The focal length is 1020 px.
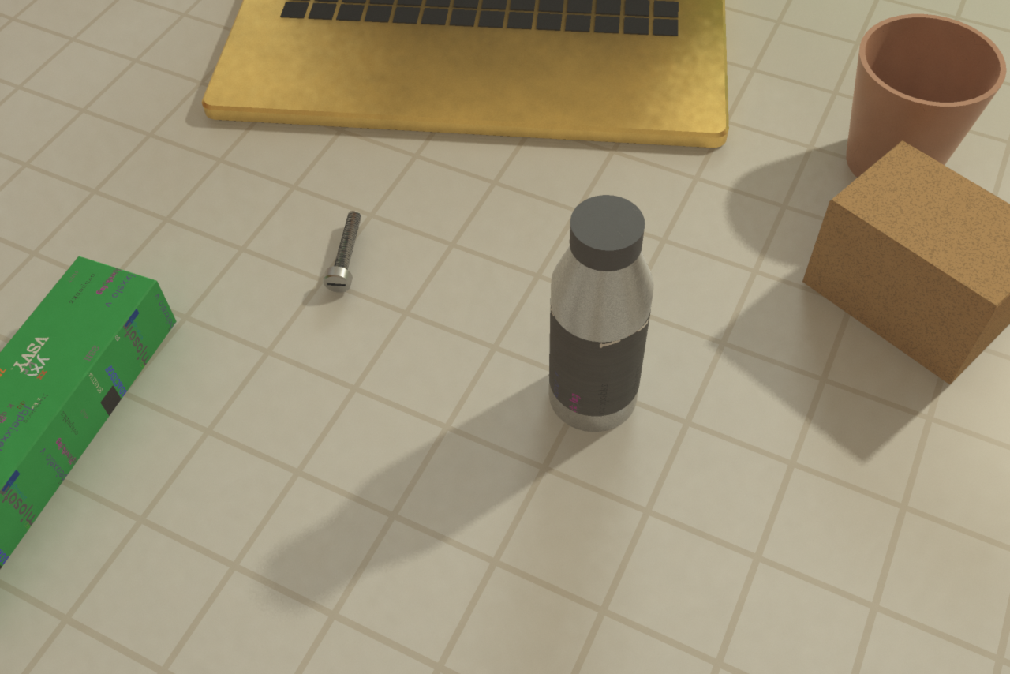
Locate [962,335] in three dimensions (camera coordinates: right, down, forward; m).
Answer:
(0.218, -0.001, 0.485)

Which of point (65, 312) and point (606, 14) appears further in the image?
point (606, 14)

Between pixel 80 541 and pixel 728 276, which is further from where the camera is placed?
pixel 728 276

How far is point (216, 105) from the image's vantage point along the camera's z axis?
0.630m

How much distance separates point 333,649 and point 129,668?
88mm

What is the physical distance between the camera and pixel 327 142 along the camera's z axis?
0.625 m

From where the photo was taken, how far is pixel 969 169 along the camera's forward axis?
1.965ft

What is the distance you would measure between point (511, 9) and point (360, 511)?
14.41 inches

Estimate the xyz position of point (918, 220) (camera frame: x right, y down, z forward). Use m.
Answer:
(0.199, -0.056, 0.491)

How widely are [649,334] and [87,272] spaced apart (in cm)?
29.1

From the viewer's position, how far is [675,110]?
0.617 m

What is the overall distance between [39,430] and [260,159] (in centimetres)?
22.4

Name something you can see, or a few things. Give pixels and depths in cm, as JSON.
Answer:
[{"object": "cup", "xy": [923, 73], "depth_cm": 58.5}, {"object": "bolt", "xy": [339, 271], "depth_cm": 54.6}]

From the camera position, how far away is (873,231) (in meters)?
0.490

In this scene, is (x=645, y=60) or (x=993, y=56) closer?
(x=993, y=56)

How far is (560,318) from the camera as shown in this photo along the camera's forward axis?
441mm

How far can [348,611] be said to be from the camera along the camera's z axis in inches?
17.76

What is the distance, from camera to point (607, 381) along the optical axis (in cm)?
46.5
